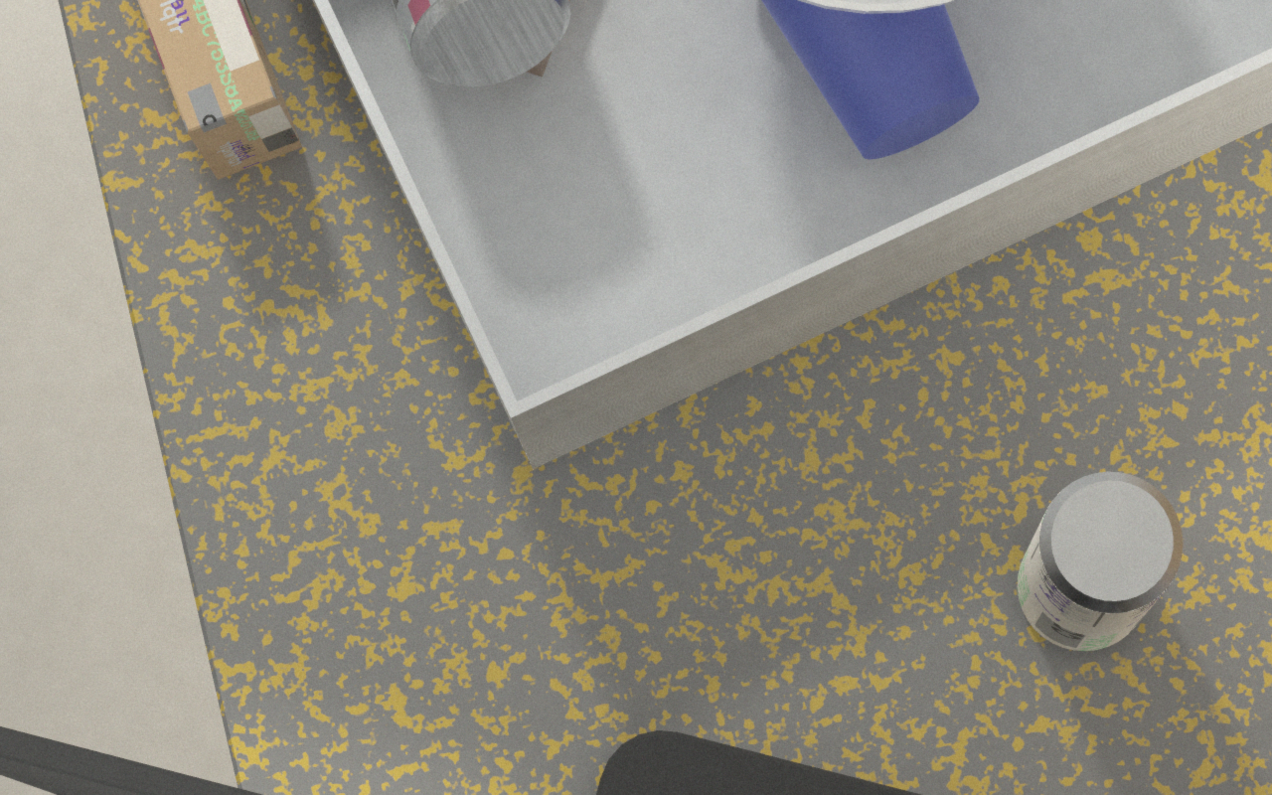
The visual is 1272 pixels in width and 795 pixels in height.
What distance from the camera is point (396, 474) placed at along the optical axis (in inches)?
57.33

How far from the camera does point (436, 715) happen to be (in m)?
1.437

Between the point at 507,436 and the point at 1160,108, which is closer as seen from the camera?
the point at 1160,108

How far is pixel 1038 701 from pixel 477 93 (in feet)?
1.127

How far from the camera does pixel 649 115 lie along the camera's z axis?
147.6cm

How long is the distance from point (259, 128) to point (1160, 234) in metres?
0.373

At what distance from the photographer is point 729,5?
58.40 inches

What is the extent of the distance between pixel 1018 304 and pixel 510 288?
210 mm

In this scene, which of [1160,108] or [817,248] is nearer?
[1160,108]

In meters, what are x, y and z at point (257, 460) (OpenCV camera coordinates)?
(-0.156, 0.026, 1.460)

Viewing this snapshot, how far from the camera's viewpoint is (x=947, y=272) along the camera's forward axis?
1.457 m

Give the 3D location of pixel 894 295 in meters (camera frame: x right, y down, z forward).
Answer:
(0.106, -0.042, 1.453)

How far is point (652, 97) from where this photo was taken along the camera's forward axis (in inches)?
58.17

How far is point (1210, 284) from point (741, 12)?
0.226 meters

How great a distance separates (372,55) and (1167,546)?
1.341 feet

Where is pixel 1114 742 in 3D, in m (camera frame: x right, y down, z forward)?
(0.193, 0.139, 1.424)

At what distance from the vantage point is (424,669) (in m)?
1.441

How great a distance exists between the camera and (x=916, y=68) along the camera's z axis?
1.408 m

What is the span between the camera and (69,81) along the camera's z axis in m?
2.175

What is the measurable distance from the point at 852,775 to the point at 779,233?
226 mm
